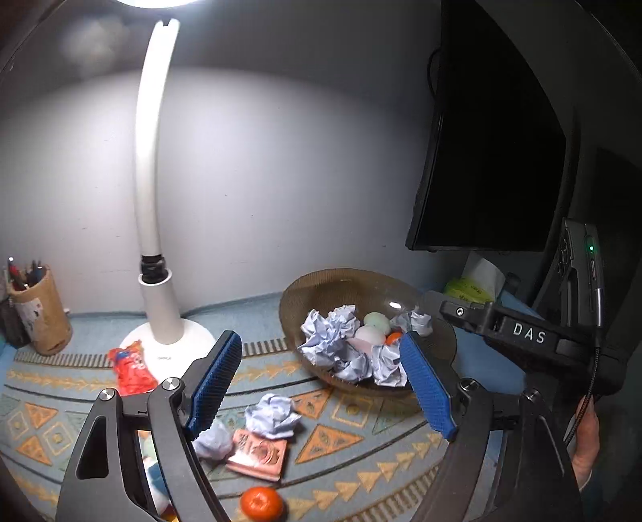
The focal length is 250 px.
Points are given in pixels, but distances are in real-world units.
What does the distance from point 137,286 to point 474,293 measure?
2.217 feet

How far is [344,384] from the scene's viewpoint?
0.237 meters

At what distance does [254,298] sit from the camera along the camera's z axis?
416 millimetres

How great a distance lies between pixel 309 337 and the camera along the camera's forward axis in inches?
11.52

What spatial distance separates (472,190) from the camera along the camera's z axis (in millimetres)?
350

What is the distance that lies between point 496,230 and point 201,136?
0.575 m

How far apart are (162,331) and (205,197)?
0.193 m

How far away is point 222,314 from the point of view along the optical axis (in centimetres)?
38.9

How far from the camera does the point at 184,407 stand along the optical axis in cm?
6.5

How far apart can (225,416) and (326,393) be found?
13.4 cm

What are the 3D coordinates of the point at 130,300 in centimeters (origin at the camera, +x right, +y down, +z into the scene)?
(-31.0, 5.3, 31.8)

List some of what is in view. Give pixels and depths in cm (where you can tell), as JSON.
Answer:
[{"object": "red snack packet", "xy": [131, 368], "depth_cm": 21.3}, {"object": "dark monitor", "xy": [481, 160], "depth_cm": 32.7}, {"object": "orange", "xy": [261, 501]}, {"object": "pink packet", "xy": [261, 453], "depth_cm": 19.0}, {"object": "pen holder", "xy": [40, 313]}, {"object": "brown ribbed glass bowl", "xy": [341, 283]}]

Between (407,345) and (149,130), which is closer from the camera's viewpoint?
(407,345)

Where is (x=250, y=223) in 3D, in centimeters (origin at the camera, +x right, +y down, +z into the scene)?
(-10.0, -6.6, 35.3)

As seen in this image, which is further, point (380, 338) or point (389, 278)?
point (389, 278)

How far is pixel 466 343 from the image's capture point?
41.6cm

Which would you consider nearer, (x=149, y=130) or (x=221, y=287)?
(x=149, y=130)

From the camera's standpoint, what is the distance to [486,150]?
1.052ft
